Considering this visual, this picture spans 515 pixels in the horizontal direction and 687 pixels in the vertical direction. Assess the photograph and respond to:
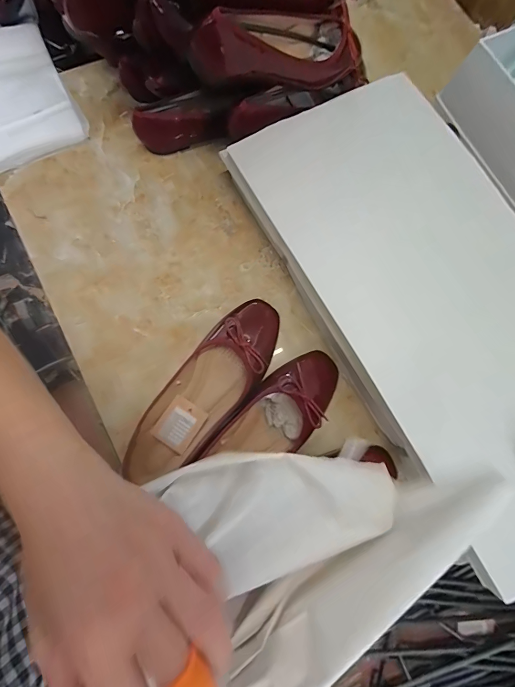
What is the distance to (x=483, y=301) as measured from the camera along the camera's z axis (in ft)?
1.534

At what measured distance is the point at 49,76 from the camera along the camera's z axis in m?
0.449

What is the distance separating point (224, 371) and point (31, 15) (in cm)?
58.6

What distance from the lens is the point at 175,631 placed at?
16.6 cm

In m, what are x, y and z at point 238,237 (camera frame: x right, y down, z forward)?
(-0.026, -0.142, 0.446)

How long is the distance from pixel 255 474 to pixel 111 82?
0.554 meters

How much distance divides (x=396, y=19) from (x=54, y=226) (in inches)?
24.81

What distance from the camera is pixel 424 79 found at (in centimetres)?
51.6

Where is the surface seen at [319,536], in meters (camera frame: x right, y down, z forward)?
(0.041, 0.127, 0.239)

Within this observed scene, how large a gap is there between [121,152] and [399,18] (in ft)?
1.658

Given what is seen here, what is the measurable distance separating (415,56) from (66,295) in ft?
2.079

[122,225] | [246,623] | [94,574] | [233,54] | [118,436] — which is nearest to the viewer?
[94,574]

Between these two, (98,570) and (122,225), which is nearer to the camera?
(98,570)

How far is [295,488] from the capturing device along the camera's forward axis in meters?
0.247

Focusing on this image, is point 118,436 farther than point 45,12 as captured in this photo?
No

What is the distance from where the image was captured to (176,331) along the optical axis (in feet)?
1.388

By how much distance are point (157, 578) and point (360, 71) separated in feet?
1.906

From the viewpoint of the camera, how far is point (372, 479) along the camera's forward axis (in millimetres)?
251

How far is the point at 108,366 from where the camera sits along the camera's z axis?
41.0 centimetres

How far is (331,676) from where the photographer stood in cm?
19.7

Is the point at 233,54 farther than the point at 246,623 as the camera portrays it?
Yes

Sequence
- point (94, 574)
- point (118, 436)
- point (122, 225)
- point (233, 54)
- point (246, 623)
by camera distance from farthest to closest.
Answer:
point (122, 225)
point (118, 436)
point (233, 54)
point (246, 623)
point (94, 574)

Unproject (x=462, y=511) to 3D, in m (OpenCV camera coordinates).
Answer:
(0.129, 0.105, 0.227)
